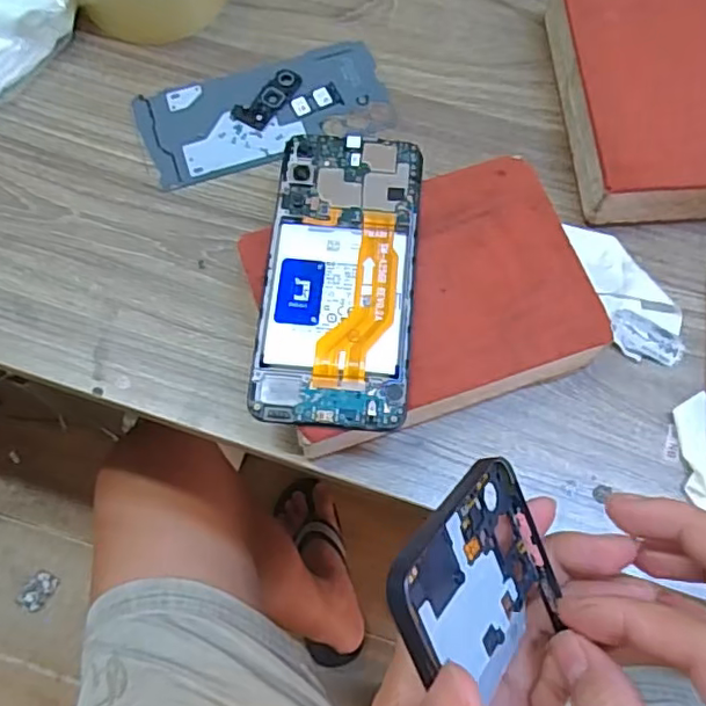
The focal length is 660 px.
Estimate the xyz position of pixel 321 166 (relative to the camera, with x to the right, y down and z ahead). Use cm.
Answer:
(-1.6, -9.7, 34.7)

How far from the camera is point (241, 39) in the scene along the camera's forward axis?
0.429m

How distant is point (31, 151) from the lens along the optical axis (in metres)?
0.403

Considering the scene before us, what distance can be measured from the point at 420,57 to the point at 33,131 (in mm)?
246

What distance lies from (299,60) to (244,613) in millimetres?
406

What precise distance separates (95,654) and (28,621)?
0.610 meters

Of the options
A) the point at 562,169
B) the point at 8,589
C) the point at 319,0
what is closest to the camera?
the point at 562,169

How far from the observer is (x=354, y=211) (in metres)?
0.339

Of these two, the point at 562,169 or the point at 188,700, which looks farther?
the point at 188,700

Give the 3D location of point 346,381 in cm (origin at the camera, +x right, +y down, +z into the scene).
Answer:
(-0.3, 1.3, 30.8)

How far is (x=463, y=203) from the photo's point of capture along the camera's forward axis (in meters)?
0.346

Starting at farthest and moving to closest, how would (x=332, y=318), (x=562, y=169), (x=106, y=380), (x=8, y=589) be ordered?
(x=8, y=589)
(x=562, y=169)
(x=106, y=380)
(x=332, y=318)

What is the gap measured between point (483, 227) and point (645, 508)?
161 millimetres

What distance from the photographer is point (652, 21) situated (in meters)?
0.386

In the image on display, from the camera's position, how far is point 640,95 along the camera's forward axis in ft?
1.211

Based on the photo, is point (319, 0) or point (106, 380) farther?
point (319, 0)

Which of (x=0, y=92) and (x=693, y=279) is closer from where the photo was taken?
(x=693, y=279)

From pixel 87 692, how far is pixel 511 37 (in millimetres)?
542

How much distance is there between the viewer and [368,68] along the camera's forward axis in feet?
1.391

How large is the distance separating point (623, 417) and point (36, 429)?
39.27 inches

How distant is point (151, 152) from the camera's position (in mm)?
403

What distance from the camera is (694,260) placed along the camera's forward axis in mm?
378

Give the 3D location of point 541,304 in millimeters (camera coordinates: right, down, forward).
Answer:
(92, -24, 324)
